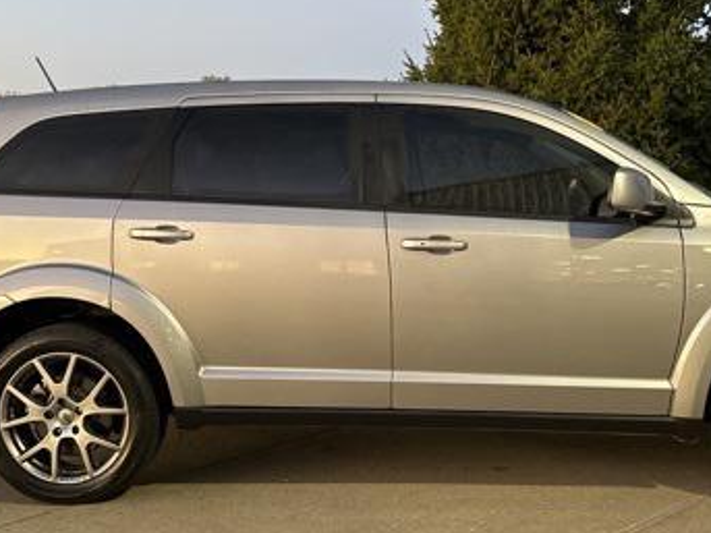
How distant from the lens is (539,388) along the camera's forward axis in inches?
170

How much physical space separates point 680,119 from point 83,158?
726cm

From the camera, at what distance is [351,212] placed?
4425 millimetres

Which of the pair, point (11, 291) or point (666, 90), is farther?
point (666, 90)

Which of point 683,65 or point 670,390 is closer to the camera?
point 670,390

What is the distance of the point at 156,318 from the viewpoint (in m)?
4.48

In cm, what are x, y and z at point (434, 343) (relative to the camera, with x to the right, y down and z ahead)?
(33, 32, 436)

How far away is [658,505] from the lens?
14.3ft

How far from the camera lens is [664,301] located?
4.24 m

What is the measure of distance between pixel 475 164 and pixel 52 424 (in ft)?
7.05

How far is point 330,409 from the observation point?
4.47 metres

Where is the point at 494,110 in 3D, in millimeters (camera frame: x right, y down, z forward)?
(608, -680, 4506)

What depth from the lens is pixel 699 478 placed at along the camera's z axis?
186 inches

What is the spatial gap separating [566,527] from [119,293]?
2.11m

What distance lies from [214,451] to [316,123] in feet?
6.10

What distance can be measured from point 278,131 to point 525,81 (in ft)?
20.2

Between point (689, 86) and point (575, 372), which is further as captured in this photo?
point (689, 86)

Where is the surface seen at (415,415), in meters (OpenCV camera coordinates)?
(0.26, 0.64, 4.43)

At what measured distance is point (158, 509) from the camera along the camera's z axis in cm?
453

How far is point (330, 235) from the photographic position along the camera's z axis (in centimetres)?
438

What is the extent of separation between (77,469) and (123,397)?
16.0 inches
